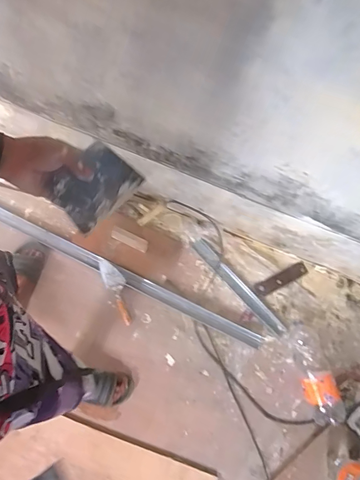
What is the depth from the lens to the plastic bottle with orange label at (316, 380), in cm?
129.5
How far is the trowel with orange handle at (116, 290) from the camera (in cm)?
136.8
